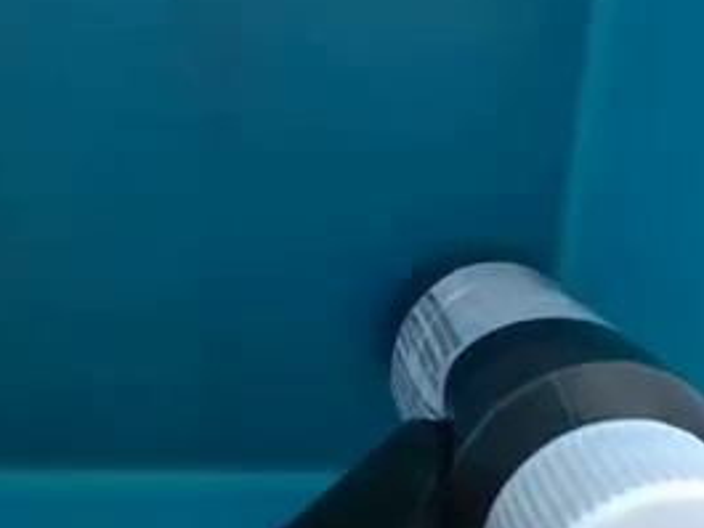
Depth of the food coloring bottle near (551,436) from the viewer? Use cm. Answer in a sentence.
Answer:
Relative to the camera, the food coloring bottle near (551,436) sits at a depth of 8.4 centimeters.
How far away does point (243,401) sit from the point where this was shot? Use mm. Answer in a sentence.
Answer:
Point (243,401) is at a depth of 152 millimeters.
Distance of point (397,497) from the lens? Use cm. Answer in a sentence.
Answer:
In this image, the depth of point (397,497) is roughly 7.7 centimeters.
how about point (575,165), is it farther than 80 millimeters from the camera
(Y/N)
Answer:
Y
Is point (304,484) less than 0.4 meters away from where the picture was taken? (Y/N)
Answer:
Y
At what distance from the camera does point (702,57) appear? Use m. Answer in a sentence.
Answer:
The distance between the lens and point (702,57) is 0.142 meters.
